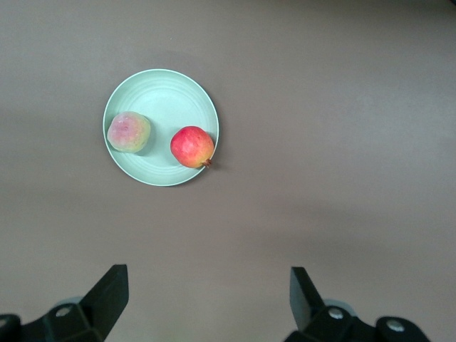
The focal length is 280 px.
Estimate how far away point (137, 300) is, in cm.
62.0
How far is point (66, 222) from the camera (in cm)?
59.4
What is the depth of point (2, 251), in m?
0.605
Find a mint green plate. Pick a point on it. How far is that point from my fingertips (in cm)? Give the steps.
Where the fingertips would meet: pixel (211, 272), depth ≈ 16.4 cm
Mint green plate: pixel (167, 96), depth ≈ 54.6 cm
Forward = object depth − fingertip depth = 54.6 − 16.4 = 38.2 cm
Right of the fingertips ≈ -11.3 cm
Down from the fingertips ≈ -21.0 cm
Total distance = √(forward² + right² + down²) = √(38.2² + (-11.3)² + (-21.0)²) = 45.0 cm
